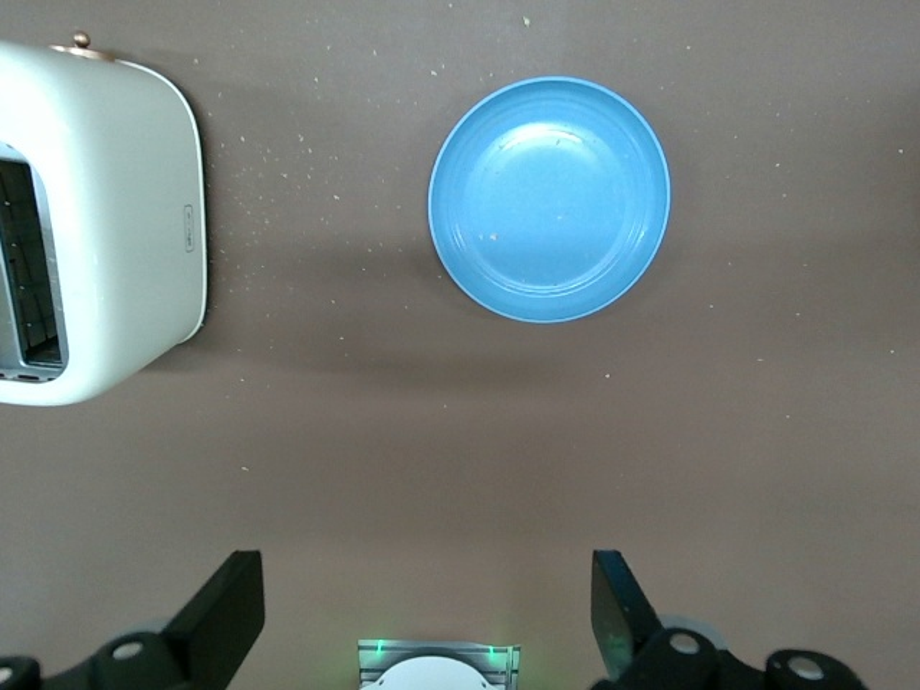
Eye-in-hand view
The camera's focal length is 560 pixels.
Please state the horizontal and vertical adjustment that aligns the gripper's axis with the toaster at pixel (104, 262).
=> Left 21.5 cm, then up 10.1 cm.
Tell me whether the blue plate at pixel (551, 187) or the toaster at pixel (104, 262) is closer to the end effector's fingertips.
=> The toaster.
